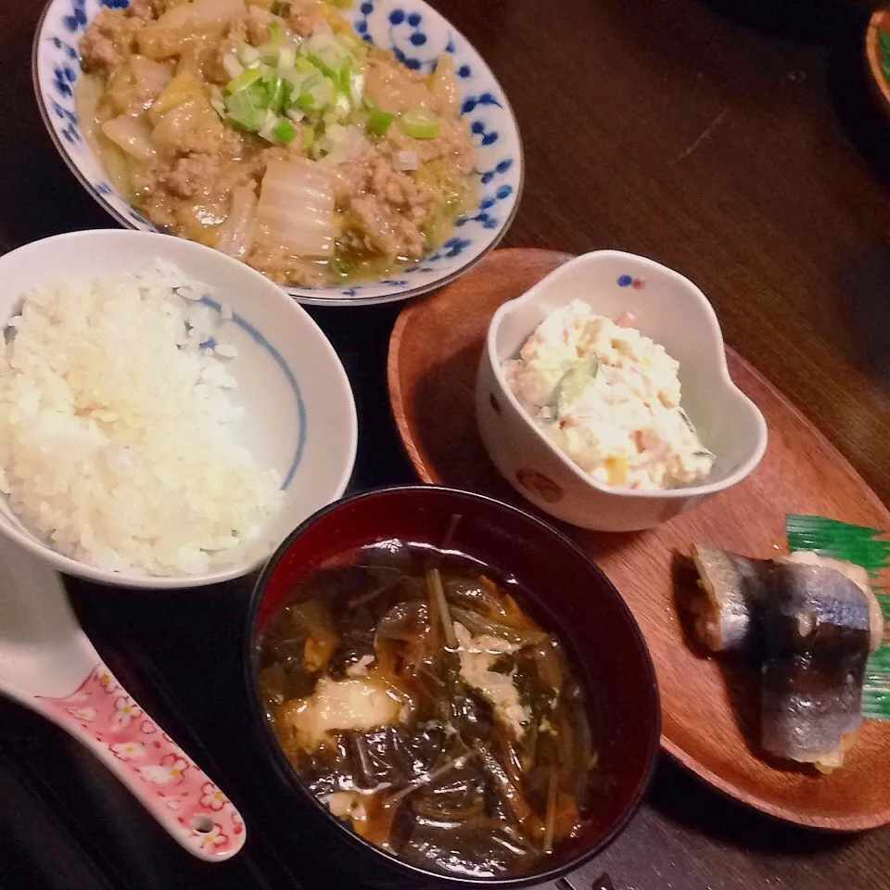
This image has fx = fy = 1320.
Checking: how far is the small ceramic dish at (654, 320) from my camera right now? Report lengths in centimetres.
I'd say 41.6 cm.

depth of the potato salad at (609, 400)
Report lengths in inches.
15.1 in, roughly.

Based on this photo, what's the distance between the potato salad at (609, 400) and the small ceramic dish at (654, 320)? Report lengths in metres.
Around 0.046 m, point to point.

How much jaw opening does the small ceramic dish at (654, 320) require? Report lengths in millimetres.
My estimate is 82 mm.

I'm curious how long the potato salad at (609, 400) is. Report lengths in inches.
close to 2.5 in

